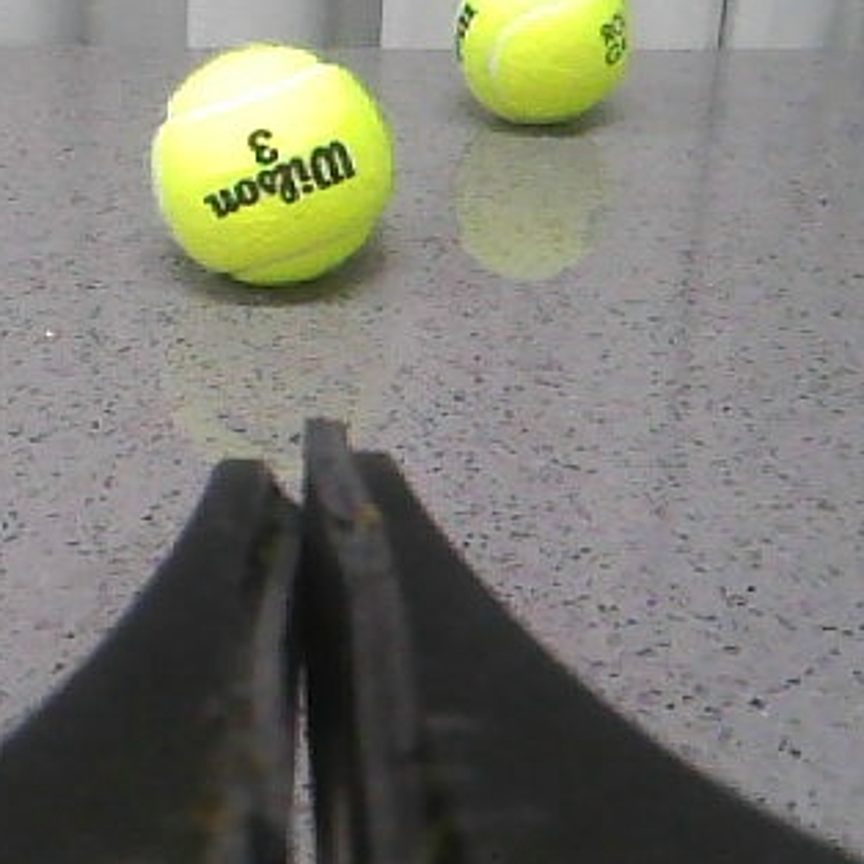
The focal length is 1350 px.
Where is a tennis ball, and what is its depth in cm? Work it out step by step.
Position in the image: (273, 141)
Edges: (218, 270), (323, 61)
Apparent size = √((323 - 218)² + (270 - 61)²) = 234 px
Real size ≈ 6.7 cm
Distance from the camera = focal length · real size / apparent size = 1350 · 6.7 / 234 = 38.7 cm
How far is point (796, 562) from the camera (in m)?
0.28
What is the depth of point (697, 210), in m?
0.47
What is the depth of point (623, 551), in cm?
28.3
